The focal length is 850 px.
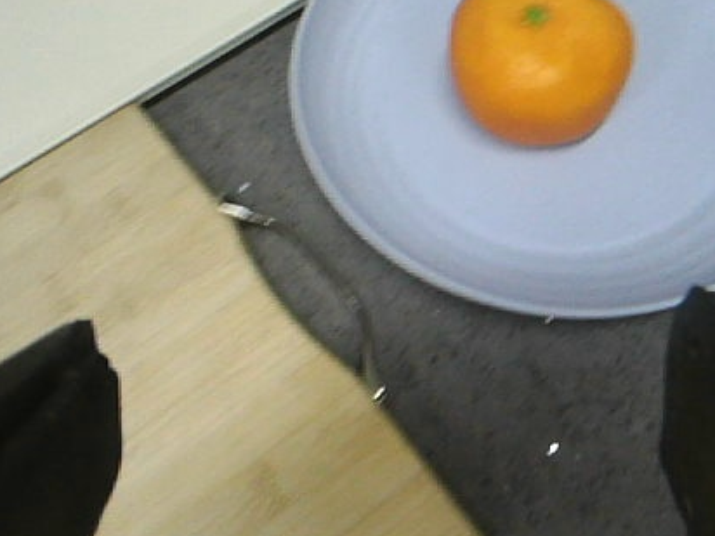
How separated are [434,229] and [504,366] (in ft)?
0.203

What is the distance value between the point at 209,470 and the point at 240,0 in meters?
0.222

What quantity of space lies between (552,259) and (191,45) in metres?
0.194

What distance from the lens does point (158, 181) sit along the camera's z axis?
35.8cm

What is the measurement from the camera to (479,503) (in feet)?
1.013

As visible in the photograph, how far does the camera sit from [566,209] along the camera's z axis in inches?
13.65

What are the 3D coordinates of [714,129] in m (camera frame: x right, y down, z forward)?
(0.151, -0.059, 0.351)

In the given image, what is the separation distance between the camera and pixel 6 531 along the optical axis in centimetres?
8.5

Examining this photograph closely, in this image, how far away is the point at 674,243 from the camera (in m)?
0.332

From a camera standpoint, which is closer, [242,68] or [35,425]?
[35,425]

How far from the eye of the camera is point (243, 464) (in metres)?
0.310

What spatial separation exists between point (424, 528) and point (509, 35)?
0.590 feet

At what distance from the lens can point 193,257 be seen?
1.126 feet

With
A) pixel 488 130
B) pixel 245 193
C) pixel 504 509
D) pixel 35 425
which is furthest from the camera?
pixel 245 193

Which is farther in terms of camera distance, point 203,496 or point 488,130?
point 488,130

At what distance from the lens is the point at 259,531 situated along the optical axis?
301mm

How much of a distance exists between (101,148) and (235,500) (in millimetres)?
160

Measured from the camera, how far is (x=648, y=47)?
0.371 metres

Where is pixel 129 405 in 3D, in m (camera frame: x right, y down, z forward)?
(-0.083, 0.049, 0.323)

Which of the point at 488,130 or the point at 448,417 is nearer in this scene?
the point at 448,417

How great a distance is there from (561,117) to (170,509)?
20.1 cm

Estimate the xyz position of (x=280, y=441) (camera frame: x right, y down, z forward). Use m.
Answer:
(-0.027, 0.061, 0.311)

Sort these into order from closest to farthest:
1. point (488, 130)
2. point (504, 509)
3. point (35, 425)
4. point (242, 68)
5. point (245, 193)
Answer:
1. point (35, 425)
2. point (504, 509)
3. point (488, 130)
4. point (245, 193)
5. point (242, 68)
